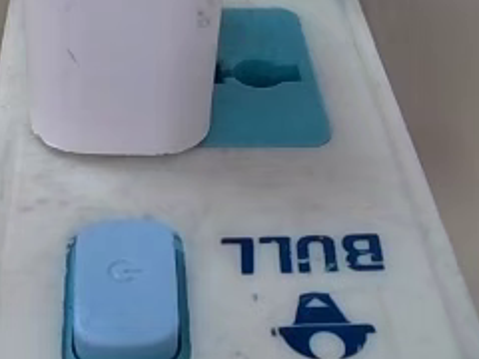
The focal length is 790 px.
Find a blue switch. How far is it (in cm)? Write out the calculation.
Pixel: (124, 272)
Endpoints: (68, 296), (180, 296)
Size in the image = 180 - 68 = 112 px
Physical size: about 1.1 cm
Depth = focal length * physical size / size in the image = 790 * 1.1 / 112 = 7.8 cm
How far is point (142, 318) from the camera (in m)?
0.08
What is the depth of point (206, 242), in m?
0.09
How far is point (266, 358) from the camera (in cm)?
7.7
